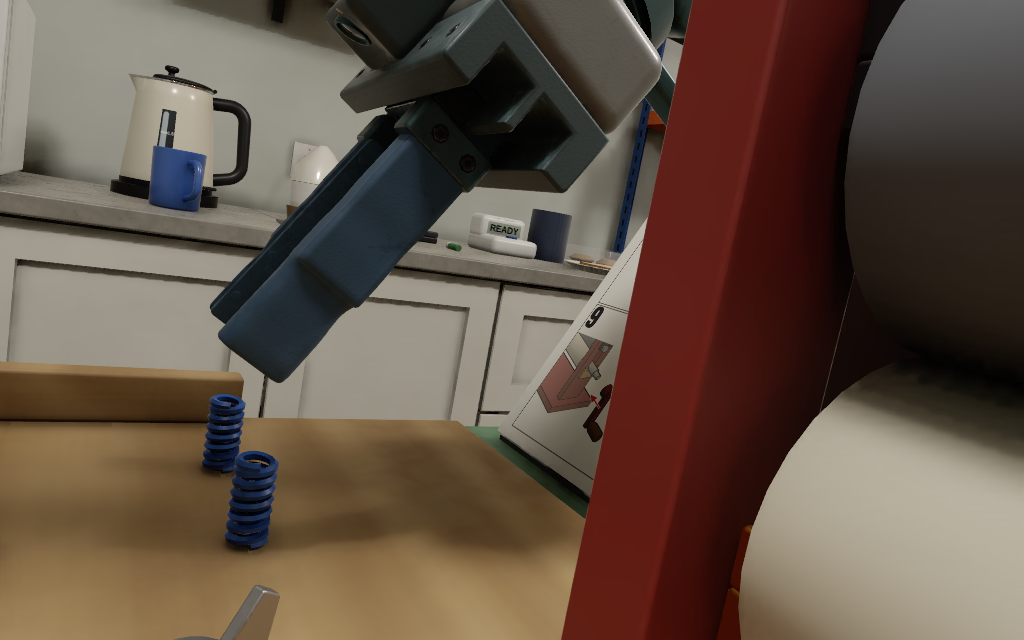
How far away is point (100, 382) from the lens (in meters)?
0.29

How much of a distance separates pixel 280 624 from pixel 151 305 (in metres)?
0.98

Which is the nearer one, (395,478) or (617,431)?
(617,431)

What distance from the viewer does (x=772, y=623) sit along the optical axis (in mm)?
65

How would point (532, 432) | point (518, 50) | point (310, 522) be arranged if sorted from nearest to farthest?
point (518, 50) → point (310, 522) → point (532, 432)

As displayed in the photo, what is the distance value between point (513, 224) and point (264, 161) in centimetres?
59.4

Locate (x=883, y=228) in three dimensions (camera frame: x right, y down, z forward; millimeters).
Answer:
(32, -8, 61)

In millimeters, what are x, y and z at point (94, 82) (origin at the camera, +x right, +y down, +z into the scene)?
(-852, -485, 1434)

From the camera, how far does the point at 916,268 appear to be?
0.197ft

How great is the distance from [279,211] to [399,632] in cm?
160.2

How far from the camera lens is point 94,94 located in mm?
1439

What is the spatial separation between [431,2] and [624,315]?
23.0 centimetres

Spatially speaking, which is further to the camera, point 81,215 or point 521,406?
point 81,215

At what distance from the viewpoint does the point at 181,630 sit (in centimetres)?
17.2

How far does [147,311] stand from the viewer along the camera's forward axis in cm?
103.3

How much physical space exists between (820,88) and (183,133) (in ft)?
4.49

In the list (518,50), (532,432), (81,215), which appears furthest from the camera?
(81,215)

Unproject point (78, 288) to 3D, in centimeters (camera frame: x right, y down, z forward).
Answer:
(-60.7, -4.4, 98.4)

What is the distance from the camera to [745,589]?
0.222 ft

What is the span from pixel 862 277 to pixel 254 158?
170.8cm

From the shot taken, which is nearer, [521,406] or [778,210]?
[778,210]

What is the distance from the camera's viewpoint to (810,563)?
0.06m

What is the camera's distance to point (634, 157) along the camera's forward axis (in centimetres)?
210.2
